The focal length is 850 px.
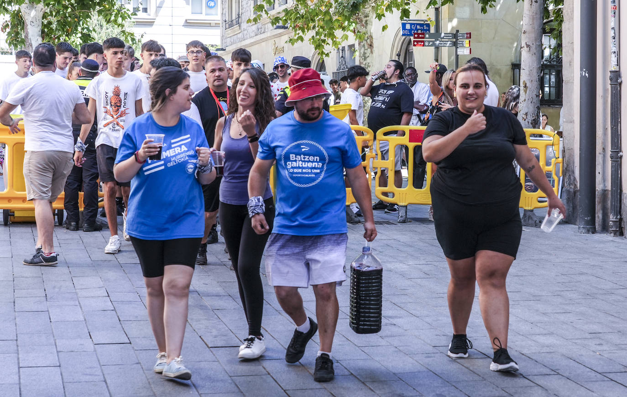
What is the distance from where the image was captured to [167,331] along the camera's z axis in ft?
15.0

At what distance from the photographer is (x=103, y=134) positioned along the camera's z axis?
8.73 meters

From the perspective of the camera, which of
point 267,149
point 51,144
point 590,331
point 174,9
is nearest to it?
point 267,149

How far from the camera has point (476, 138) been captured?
4.94 metres

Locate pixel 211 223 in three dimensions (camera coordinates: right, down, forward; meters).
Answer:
(-0.96, 0.24, 7.94)

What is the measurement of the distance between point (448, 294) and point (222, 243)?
445 centimetres

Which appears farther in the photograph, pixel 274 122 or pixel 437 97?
pixel 437 97

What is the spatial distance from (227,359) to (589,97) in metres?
7.60

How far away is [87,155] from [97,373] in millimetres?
5809

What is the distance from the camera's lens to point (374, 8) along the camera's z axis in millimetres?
22000

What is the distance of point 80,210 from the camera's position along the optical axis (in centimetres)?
1065

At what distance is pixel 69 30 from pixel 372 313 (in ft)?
80.8

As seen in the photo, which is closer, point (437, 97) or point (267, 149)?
point (267, 149)

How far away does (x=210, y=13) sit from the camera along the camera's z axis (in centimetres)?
6600

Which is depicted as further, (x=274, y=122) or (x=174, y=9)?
(x=174, y=9)

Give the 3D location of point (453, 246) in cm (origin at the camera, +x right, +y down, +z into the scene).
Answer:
(83, 29, 505)

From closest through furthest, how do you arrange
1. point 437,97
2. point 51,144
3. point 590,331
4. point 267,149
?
point 267,149 → point 590,331 → point 51,144 → point 437,97

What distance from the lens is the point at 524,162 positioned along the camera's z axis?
201 inches

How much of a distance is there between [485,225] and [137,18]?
62275 mm

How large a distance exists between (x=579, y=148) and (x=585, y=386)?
7.23 m

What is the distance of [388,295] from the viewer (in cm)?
688

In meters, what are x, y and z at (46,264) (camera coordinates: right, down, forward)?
(-2.45, 0.61, 7.79)

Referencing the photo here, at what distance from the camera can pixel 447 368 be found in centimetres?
493
